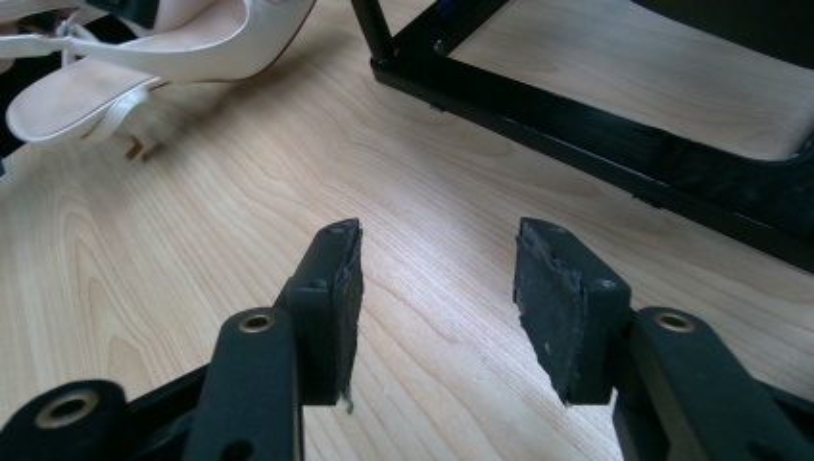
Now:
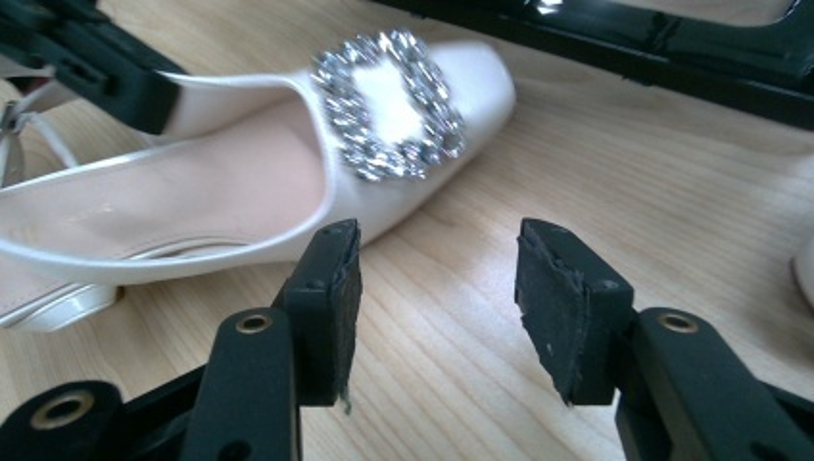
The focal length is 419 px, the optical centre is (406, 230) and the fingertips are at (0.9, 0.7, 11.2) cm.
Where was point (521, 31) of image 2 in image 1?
[531, 137]
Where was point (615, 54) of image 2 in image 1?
[624, 173]
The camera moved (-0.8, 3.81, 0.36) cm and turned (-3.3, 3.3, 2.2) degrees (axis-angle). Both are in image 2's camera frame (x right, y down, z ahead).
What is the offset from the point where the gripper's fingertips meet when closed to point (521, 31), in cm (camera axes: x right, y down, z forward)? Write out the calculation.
In image 1: (531, 137)
Lens distortion: small
Without the rotation = (531, 137) rotated by (3.3, -3.3, -2.2) degrees = (503, 109)
Disparity in y = 109 - 31 = 78 px
Pixels from centre = 109 - 230 = -121 px
Depth = (focal length · move down - pixels from centre · move ahead) / disparity = (419 · 3.81 - (-121) · 0.36) / 78 = (1596.39 - (-43.56)) / 78 = 1639.95 / 78 = 21.0 cm
Right of the camera = (x - centre x) · depth / focal length = (521 - 406) · 21.0 / 419 = 5.8 cm
Down from the camera = (y - centre y) · depth / focal length = (31 - 230) · 21.0 / 419 = -10.0 cm
From the fingertips = (right, down, depth) - fingertips = (5.8, -10.0, 21.0) - (0.9, 0.7, 11.2) = (4.9, -10.7, 9.8) cm
Between the fingers? no
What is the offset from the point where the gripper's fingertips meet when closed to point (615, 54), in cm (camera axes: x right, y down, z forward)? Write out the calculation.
In image 1: (624, 173)
Lens distortion: small
Without the rotation = (624, 173) rotated by (3.3, -3.3, -2.2) degrees = (593, 142)
Disparity in y = 142 - 54 = 88 px
Pixels from centre = 142 - 230 = -88 px
Depth = (focal length · move down - pixels from centre · move ahead) / disparity = (419 · 3.81 - (-88) · 0.36) / 88 = (1596.39 - (-31.68)) / 88 = 1628.07 / 88 = 18.5 cm
Right of the camera = (x - centre x) · depth / focal length = (615 - 406) · 18.5 / 419 = 9.2 cm
Down from the camera = (y - centre y) · depth / focal length = (54 - 230) · 18.5 / 419 = -7.8 cm
From the fingertips = (right, down, depth) - fingertips = (9.2, -7.8, 18.5) - (0.9, 0.7, 11.2) = (8.3, -8.5, 7.3) cm
Between the fingers? no
